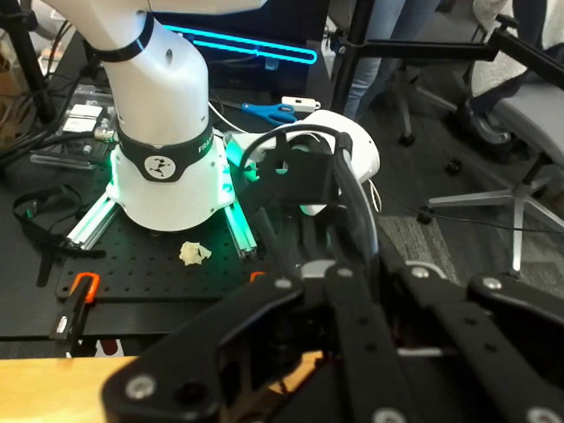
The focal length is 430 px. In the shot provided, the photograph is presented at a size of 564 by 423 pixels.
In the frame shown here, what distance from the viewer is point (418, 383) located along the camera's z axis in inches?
3.34

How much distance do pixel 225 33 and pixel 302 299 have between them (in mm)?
796

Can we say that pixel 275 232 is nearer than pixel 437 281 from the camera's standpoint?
No

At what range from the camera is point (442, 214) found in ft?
5.770

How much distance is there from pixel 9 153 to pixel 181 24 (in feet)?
1.228

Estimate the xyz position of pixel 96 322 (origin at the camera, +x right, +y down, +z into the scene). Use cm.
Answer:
(-23.5, 14.0, 54.7)

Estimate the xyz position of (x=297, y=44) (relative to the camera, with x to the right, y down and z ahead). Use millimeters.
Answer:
(30, -323, 833)

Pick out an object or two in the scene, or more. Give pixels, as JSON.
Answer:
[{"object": "cable", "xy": [356, 194]}]

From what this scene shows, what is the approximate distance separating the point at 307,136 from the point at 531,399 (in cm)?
60.1

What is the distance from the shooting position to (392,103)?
230.2 cm

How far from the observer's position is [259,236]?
64.7 cm

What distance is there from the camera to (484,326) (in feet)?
0.308

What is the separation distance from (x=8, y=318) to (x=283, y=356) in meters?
0.543

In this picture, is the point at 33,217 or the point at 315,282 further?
the point at 33,217

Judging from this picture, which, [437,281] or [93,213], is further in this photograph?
[93,213]

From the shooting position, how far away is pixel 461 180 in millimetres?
1918

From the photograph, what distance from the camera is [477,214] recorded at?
5.839 ft

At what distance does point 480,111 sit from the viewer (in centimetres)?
145.5
